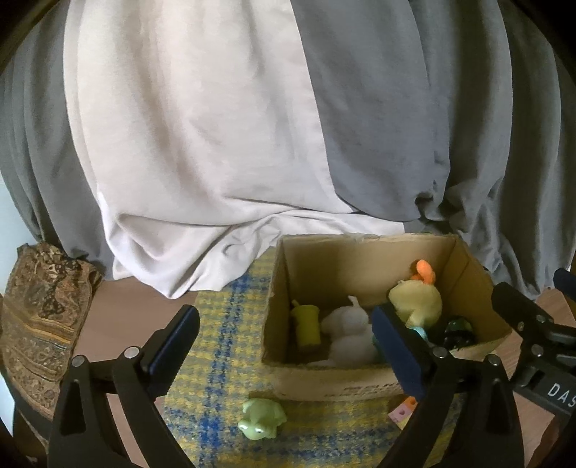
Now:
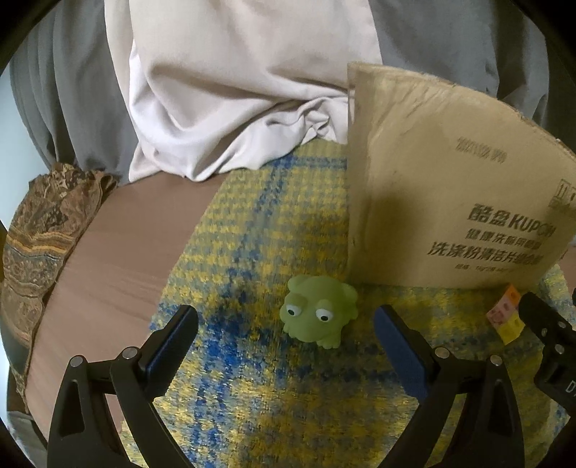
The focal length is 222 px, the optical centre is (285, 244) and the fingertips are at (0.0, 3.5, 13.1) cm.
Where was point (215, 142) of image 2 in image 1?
[183, 271]
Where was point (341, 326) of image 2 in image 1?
[274, 429]
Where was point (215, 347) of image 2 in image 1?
[205, 435]
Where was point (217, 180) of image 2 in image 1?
[188, 296]
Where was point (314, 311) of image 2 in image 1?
[254, 428]
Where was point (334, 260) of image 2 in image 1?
[273, 384]
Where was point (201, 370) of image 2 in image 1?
[199, 447]
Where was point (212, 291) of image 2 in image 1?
[198, 402]
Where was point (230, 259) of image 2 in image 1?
[207, 380]
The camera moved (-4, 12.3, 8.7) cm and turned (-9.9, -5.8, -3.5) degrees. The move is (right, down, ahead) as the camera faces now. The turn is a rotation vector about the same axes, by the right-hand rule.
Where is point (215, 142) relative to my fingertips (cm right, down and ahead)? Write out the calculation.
In image 1: (183, 271)
Lens distortion: too large to triangulate
Depth by eye ≈ 28.5 cm
Right of the camera ≈ -10.0 cm
Down from the camera ≈ -14.8 cm
From the fingertips = (right, down, depth) − fingertips = (-10.0, -14.8, 28.5) − (0.0, 3.5, 13.1) = (-10.0, -18.3, 15.4) cm
Between the fingers? no
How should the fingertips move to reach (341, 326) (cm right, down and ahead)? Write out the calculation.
In image 1: (274, 429)
Lens distortion: too large to triangulate
Depth by eye ≈ 13.6 cm
Right of the camera ≈ 3.7 cm
Down from the camera ≈ 5.4 cm
From the fingertips = (right, down, depth) − fingertips = (3.7, 5.4, 13.6) − (0.0, 3.5, 13.1) = (3.7, 1.9, 0.5) cm
Between the fingers? no
